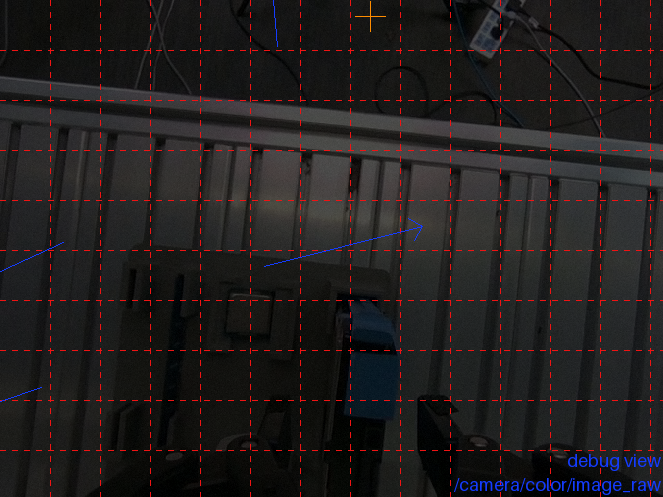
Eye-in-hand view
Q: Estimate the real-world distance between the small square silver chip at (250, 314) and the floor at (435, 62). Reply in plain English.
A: The distance is about 111.1 centimetres.
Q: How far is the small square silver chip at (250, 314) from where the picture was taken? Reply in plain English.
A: The small square silver chip at (250, 314) sits about 30.9 centimetres away.
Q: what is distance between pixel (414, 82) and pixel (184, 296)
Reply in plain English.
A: Just about 107.9 centimetres.
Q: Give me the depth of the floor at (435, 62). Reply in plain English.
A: 117.4 centimetres, roughly.
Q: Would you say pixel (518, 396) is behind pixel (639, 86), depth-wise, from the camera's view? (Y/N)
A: N
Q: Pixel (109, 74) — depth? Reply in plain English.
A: It's about 119.1 centimetres away.
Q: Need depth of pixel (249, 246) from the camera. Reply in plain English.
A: Close to 33.2 centimetres.
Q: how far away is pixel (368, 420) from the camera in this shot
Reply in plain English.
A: It's roughly 17.0 centimetres from the lens.
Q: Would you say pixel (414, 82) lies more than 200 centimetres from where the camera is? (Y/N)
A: N
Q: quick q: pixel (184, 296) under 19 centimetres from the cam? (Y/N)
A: N
